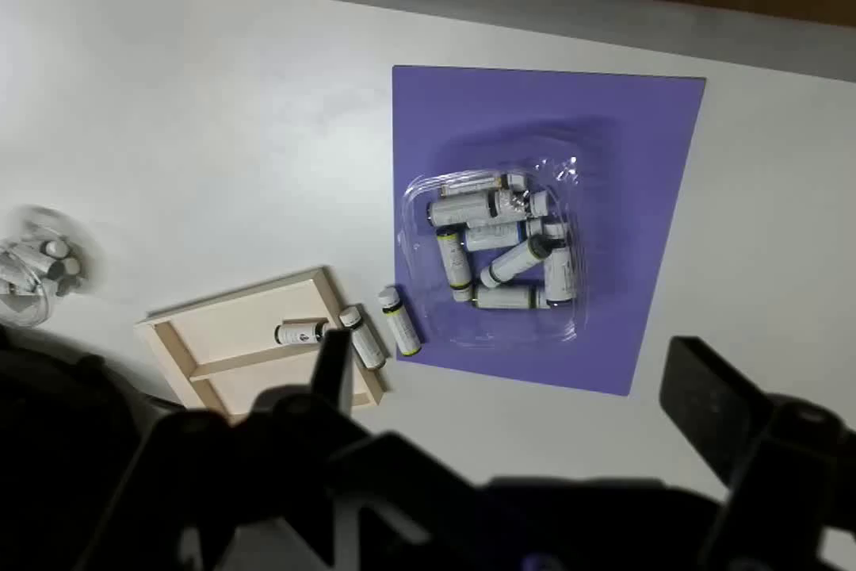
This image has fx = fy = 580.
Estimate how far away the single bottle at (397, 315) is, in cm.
65.8
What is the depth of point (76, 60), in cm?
60.6
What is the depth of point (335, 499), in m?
0.097
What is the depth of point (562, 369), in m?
0.635
